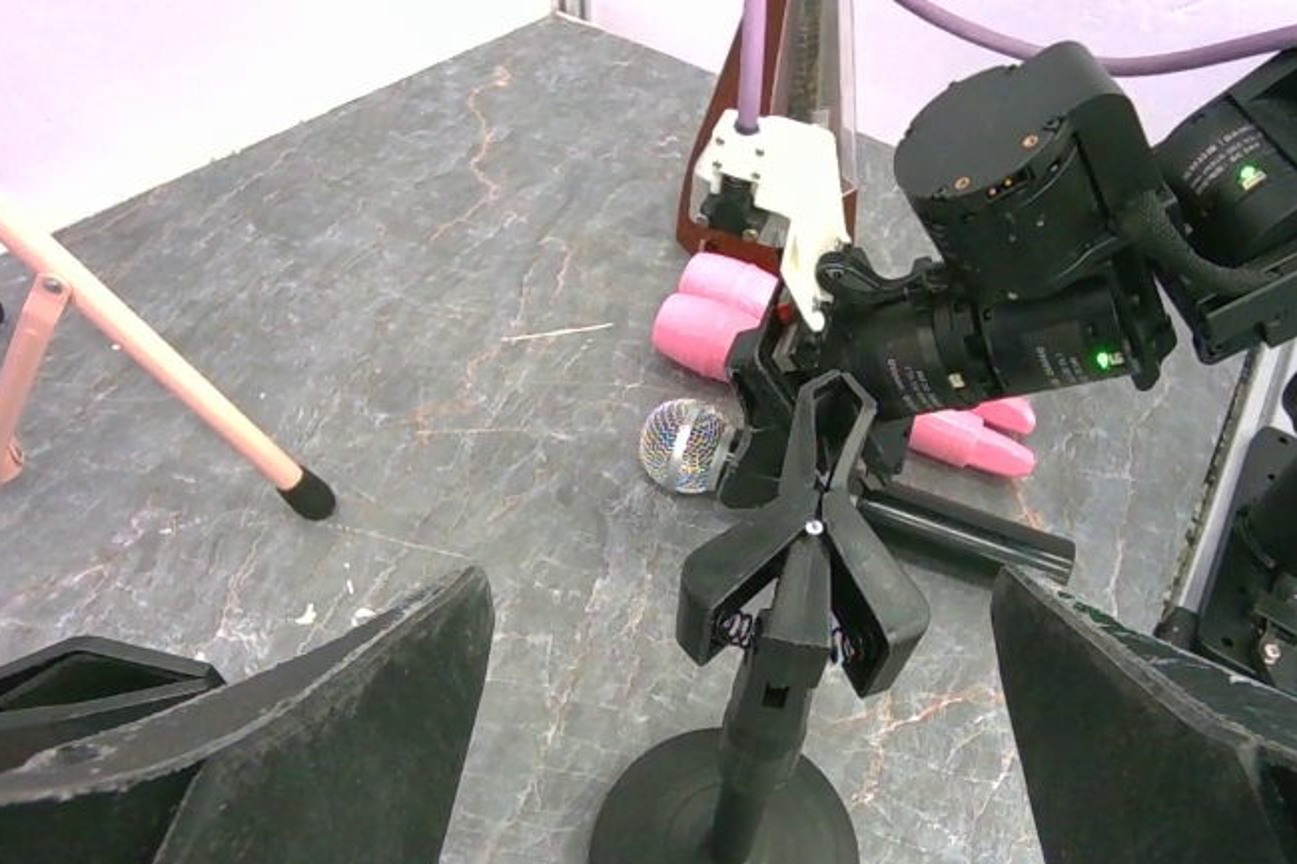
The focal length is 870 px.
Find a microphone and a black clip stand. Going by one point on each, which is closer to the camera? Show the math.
Microphone: at (685, 433), depth: about 48.0 cm
Black clip stand: at (725, 839), depth: about 31.9 cm
Depths: 31.9 < 48.0
Answer: black clip stand
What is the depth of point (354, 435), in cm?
47.1
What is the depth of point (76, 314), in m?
0.506
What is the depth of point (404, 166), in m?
0.642
